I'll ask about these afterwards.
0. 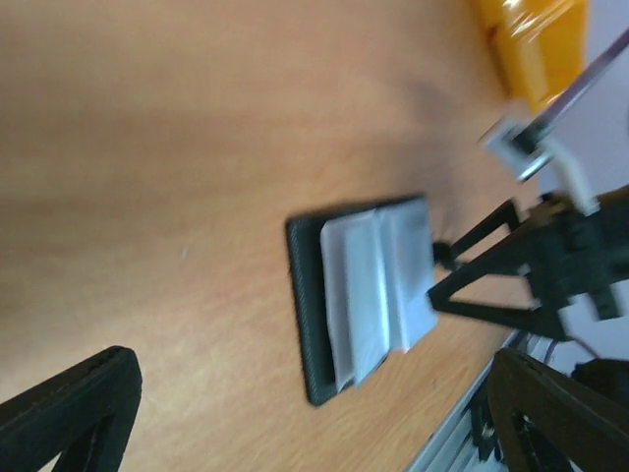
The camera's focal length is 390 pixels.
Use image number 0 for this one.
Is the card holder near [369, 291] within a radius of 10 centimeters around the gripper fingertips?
Nope.
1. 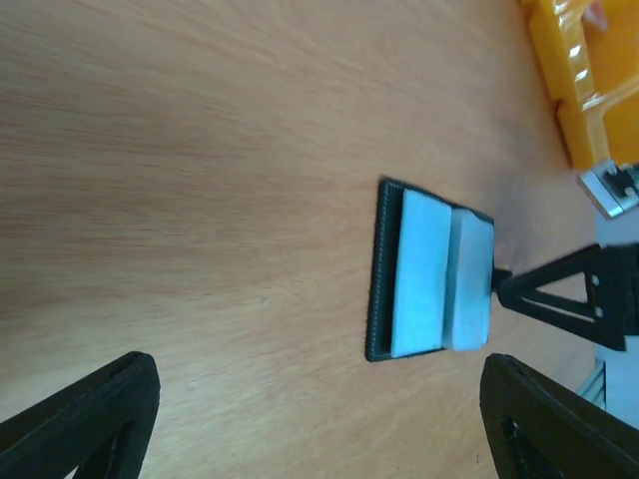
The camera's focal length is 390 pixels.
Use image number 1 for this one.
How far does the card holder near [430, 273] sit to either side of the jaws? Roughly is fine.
Right by 7 centimeters.
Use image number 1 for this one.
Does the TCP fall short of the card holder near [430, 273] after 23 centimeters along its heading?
Nope.
